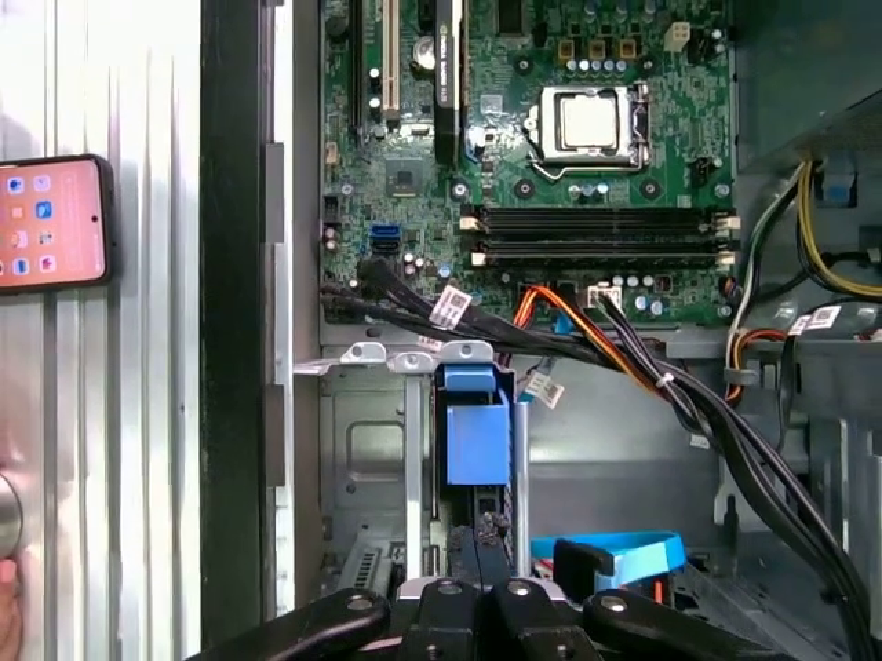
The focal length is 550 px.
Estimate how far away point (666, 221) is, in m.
0.317
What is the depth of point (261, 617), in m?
0.164
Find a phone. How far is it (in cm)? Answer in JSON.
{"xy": [51, 225], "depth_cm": 32.6}
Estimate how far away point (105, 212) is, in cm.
32.7
